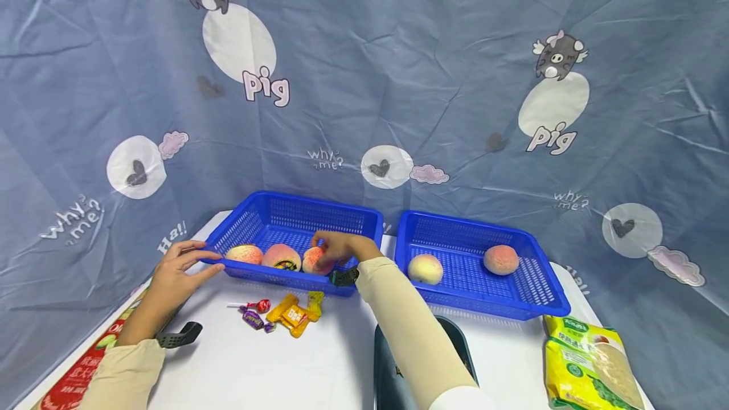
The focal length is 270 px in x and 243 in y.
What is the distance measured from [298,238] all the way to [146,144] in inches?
15.21

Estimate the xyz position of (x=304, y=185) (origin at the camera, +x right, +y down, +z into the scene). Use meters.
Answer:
(-0.176, -0.056, 0.713)

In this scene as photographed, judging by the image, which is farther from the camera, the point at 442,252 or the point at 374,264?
the point at 442,252

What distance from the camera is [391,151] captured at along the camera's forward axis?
2.043 feet

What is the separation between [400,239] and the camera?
25.06 inches

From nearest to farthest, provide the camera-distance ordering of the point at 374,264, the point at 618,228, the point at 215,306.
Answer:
1. the point at 374,264
2. the point at 215,306
3. the point at 618,228

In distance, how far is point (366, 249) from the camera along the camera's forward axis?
0.488 metres

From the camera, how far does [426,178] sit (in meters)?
0.664

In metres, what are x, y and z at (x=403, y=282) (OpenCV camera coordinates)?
(0.048, 0.129, 0.406)

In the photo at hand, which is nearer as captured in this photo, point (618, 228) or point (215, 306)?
point (215, 306)

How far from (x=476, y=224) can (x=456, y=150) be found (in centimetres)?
23.9

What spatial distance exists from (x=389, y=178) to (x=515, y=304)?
1.452ft

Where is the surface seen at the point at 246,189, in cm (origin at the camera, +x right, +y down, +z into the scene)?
(-33.8, -4.6, 73.7)

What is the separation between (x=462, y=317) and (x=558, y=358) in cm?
17.7

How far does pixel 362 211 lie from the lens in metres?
0.704

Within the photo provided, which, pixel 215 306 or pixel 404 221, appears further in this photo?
pixel 404 221

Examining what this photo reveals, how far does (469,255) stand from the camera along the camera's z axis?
74.1 centimetres

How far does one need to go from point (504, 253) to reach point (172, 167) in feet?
2.598

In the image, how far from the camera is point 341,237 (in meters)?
0.530

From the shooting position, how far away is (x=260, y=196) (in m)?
0.702

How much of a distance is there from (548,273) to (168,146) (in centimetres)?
86.0

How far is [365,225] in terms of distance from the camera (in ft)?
2.362

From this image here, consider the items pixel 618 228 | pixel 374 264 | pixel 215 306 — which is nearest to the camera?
pixel 374 264
